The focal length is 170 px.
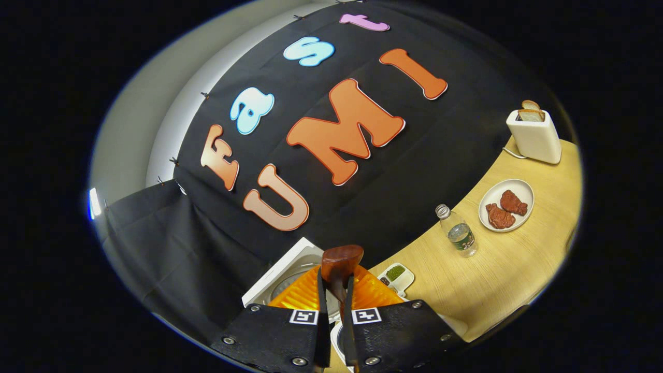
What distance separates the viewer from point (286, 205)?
2.207ft

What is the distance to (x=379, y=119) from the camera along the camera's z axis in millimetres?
494

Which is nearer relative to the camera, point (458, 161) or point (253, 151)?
point (458, 161)

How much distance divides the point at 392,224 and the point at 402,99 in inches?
20.78

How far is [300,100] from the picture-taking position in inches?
20.46

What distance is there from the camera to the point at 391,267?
54.6 cm

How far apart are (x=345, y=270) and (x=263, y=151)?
63.0 cm

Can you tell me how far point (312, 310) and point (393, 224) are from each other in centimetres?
60.2

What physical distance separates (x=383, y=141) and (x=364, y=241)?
17.82 inches

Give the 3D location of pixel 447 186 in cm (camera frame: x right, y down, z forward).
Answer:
(43.2, -1.5, 51.6)

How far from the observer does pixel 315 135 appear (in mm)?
551

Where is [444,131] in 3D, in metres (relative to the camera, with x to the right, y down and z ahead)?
(0.400, -0.236, 0.456)

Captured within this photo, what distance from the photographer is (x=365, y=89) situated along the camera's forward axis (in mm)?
466

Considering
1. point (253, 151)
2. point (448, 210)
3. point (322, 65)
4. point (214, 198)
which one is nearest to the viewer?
point (448, 210)

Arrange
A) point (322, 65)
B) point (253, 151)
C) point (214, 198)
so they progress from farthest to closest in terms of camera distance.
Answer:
point (214, 198) → point (253, 151) → point (322, 65)

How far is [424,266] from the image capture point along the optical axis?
43.5 centimetres

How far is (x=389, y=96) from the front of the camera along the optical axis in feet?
1.504

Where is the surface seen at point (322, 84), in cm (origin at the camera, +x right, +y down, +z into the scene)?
(-3.8, -43.7, 48.8)

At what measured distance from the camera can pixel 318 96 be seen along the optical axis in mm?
504

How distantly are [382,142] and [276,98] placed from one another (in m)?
0.452

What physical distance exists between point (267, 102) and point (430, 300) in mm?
953

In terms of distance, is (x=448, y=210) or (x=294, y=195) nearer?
(x=448, y=210)

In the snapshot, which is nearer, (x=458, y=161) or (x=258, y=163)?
(x=458, y=161)
